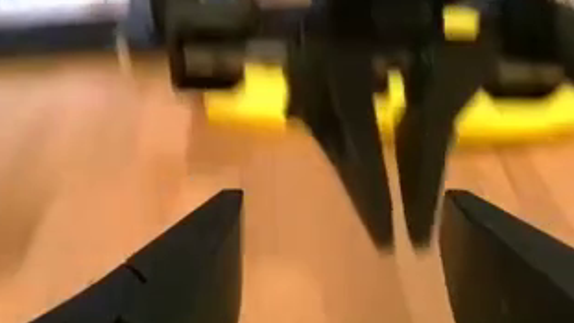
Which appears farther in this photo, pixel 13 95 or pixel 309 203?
pixel 13 95

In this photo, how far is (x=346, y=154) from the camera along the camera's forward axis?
249 mm

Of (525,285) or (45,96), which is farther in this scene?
(45,96)

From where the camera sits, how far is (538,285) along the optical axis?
7.1cm

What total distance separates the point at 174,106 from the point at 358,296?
262mm

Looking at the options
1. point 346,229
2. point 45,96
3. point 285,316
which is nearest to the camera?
point 285,316

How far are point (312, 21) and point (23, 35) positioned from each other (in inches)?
19.36

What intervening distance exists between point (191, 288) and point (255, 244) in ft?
1.074

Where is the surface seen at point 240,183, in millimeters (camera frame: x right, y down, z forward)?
(-34, 16, 443)

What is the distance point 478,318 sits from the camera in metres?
0.087

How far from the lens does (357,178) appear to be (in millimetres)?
244

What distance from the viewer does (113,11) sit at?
2.199 ft

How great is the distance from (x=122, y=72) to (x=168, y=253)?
0.541 meters

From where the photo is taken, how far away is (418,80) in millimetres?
256

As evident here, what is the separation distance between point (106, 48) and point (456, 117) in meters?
0.468

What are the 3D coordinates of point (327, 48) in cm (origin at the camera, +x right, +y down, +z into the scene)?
(1.6, -4.6, 24.2)

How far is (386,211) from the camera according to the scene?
0.780 feet

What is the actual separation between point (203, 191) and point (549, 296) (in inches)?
15.02

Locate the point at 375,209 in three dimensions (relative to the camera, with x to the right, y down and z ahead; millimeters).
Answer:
(35, 19, 239)

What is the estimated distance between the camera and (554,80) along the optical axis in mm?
274

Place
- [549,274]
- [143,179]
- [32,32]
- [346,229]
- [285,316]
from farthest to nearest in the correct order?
1. [32,32]
2. [143,179]
3. [346,229]
4. [285,316]
5. [549,274]

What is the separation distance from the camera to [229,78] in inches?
10.87

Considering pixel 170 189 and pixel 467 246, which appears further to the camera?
pixel 170 189
